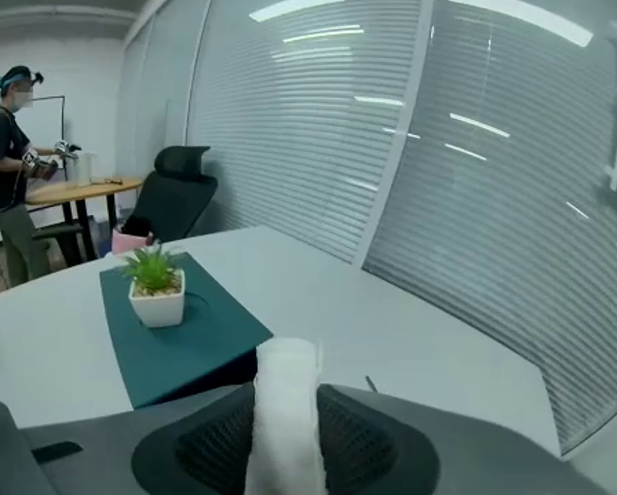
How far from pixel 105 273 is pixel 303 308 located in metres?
0.35

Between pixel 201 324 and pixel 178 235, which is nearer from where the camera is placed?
pixel 201 324

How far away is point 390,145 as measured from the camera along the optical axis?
0.56 meters

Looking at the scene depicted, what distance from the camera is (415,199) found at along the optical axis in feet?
1.83

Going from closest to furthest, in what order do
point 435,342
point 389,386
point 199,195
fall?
point 389,386
point 435,342
point 199,195

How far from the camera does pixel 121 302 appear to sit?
0.19 m

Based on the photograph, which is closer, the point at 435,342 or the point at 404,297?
the point at 435,342

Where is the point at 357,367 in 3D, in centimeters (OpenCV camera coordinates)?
(7.9, 17.9, 28.3)

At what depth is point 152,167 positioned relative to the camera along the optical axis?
1.37 metres

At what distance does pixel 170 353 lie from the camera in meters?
0.15

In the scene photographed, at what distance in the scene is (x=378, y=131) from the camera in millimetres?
569

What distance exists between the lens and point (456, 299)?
0.53 metres

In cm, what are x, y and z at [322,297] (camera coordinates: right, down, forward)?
(3.2, 10.6, 44.1)

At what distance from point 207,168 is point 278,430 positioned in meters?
1.17

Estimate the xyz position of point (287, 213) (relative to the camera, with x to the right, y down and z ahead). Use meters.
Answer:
(-0.079, -0.131, 0.787)

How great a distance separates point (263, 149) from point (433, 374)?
869 millimetres

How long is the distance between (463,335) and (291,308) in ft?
1.40

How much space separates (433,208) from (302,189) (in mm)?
419

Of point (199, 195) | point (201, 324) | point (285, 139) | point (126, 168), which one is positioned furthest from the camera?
point (126, 168)

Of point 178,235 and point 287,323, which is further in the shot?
point 178,235

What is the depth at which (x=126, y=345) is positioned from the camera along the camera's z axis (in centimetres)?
14.3

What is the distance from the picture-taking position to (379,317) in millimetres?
418

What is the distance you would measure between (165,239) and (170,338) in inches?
31.30
